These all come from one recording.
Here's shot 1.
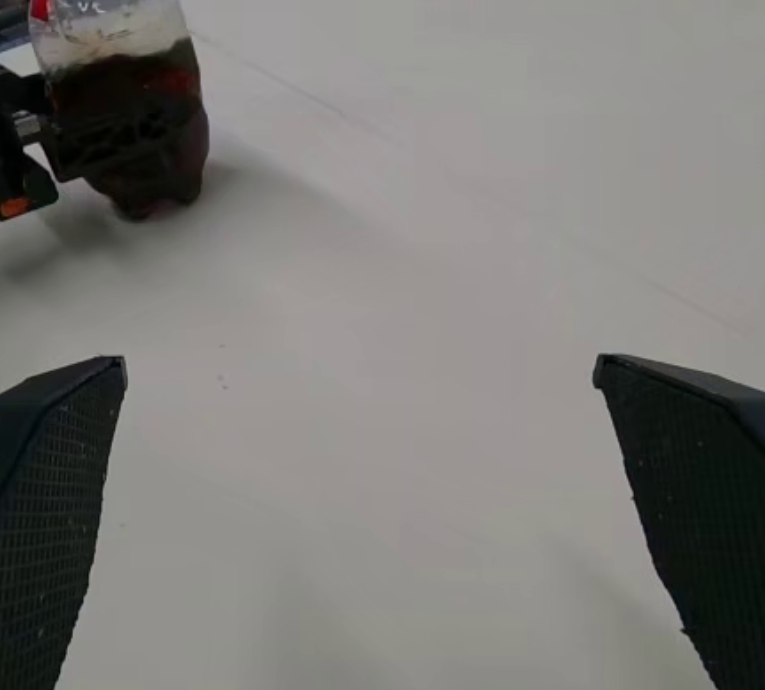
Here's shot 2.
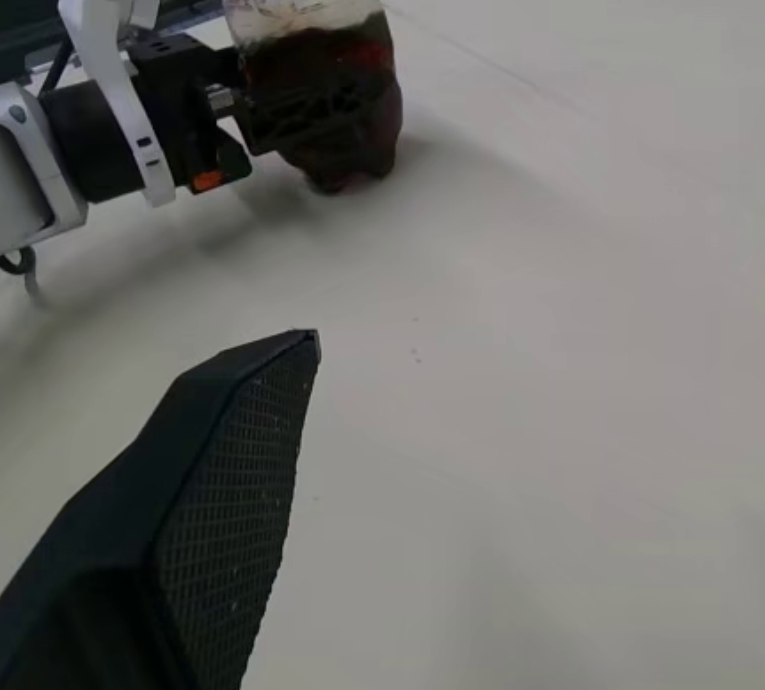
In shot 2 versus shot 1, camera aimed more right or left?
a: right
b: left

b

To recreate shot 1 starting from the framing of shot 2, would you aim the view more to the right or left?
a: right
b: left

a

